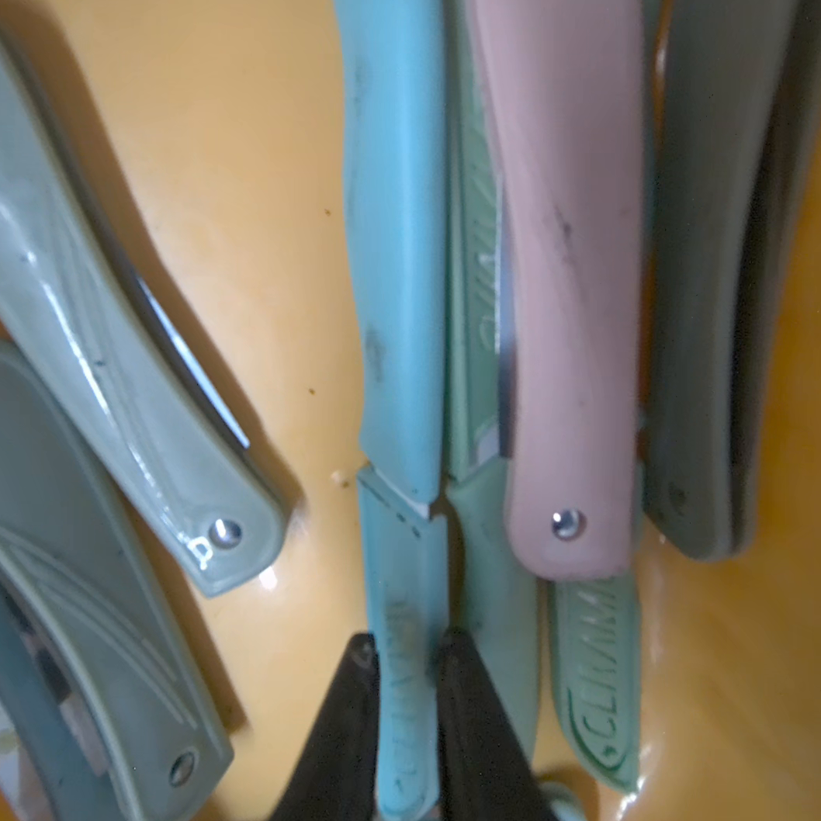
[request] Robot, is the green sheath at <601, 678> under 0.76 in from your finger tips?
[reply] No.
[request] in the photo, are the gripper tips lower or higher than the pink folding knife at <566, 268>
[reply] Lower.
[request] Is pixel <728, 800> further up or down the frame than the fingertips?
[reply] Down.
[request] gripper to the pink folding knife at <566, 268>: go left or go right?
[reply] Right.
